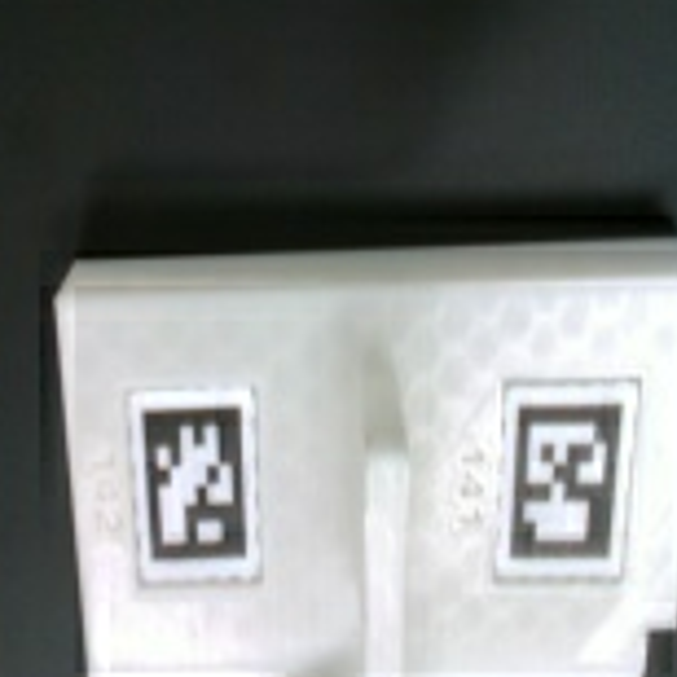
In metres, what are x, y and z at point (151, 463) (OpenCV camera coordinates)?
(-0.039, 0.015, 0.142)

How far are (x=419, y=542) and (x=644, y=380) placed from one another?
0.156 feet

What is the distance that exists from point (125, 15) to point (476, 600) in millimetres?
99

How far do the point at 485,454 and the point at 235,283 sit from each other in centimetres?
5.5

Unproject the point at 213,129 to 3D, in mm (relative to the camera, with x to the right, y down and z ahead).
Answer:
(-25, -24, 138)

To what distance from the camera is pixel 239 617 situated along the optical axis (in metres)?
0.15

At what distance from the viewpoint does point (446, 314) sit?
0.451 feet

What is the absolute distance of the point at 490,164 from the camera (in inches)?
5.56

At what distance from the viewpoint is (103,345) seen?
13.6cm

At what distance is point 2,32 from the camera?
13.2cm

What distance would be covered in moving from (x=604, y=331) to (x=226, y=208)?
76mm

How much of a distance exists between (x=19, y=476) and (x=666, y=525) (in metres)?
0.14

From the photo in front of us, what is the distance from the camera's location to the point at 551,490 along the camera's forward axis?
0.480ft

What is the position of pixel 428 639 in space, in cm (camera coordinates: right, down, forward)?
(1.9, 3.7, 15.2)

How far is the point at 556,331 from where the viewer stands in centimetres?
13.9

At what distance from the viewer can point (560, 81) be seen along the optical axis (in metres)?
0.14

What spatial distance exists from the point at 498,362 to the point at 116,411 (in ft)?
0.25

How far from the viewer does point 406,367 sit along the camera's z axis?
0.14 meters
